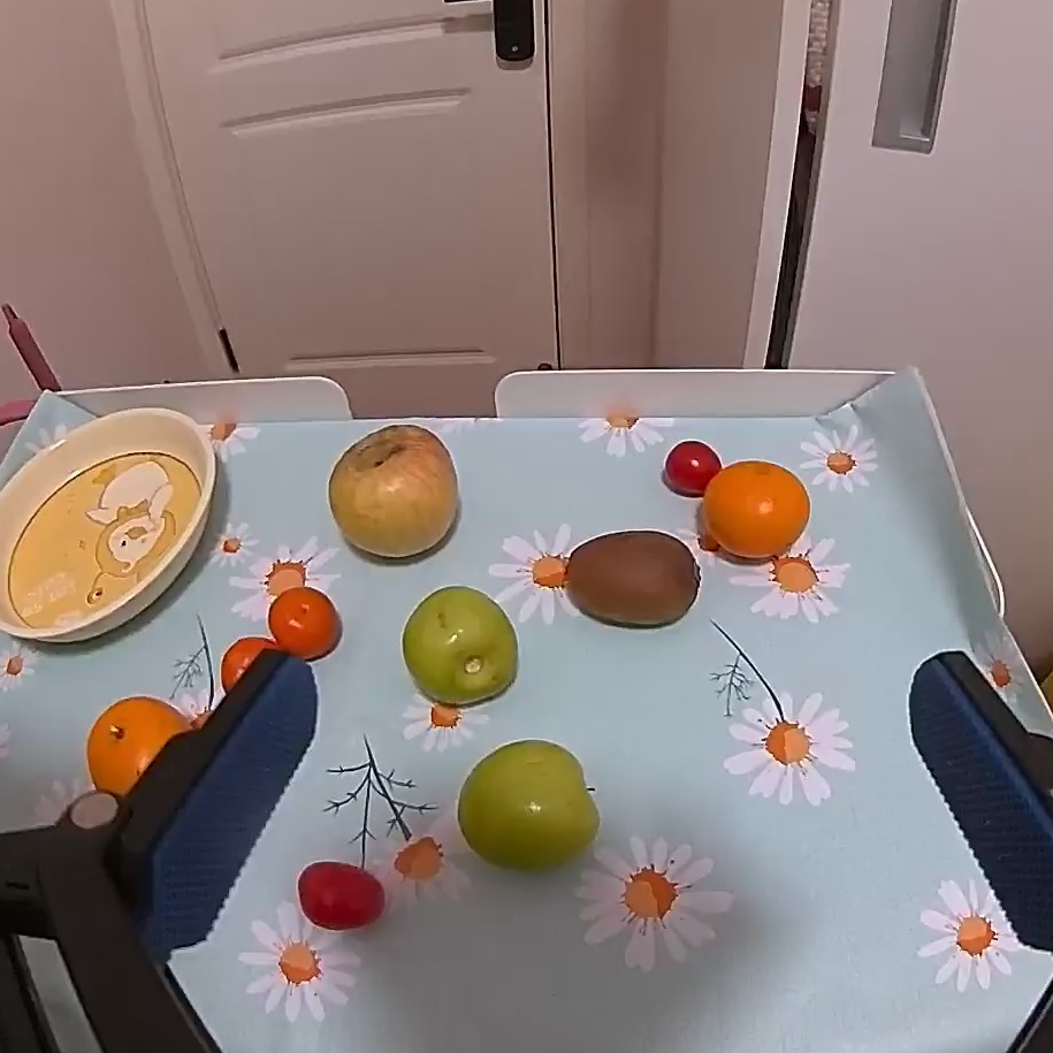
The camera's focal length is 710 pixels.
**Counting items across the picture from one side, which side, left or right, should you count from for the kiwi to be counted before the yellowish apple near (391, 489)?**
right

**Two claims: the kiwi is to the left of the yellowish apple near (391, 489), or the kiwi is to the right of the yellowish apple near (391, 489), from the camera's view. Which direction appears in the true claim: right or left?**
right

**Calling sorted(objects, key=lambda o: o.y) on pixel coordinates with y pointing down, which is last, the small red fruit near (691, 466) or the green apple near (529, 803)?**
the green apple

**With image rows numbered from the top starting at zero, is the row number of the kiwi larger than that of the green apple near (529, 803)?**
no

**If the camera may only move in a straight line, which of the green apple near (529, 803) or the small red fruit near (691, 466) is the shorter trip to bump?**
the green apple

